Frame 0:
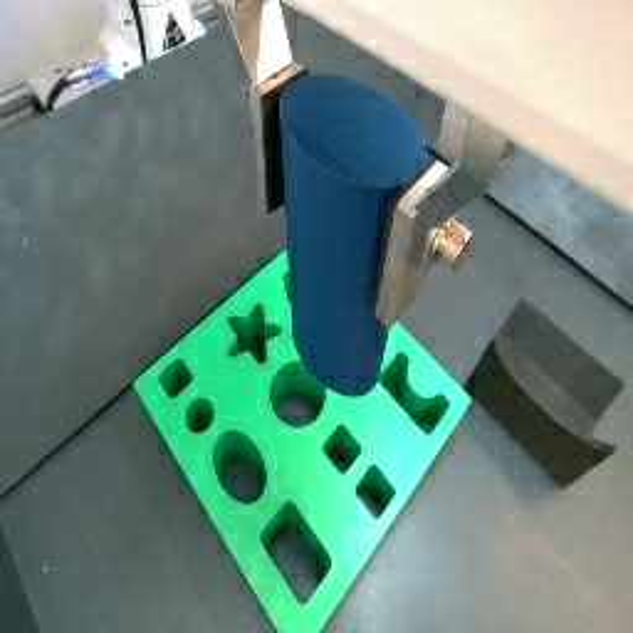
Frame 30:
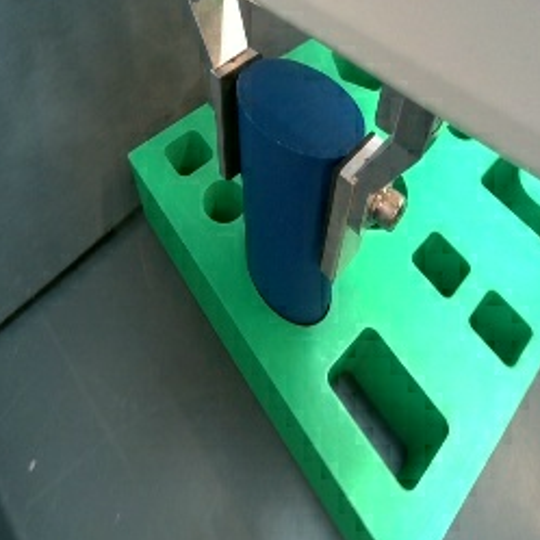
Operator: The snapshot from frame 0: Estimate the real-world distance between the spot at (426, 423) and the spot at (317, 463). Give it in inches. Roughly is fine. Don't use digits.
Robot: Five inches
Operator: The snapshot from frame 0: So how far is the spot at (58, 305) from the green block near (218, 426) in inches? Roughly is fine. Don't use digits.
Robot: Seven inches
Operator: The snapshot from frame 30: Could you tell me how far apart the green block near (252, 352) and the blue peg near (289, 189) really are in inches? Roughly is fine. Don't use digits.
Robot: Three inches
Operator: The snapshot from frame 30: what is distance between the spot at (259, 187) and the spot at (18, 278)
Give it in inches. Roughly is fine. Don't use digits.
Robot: Seven inches
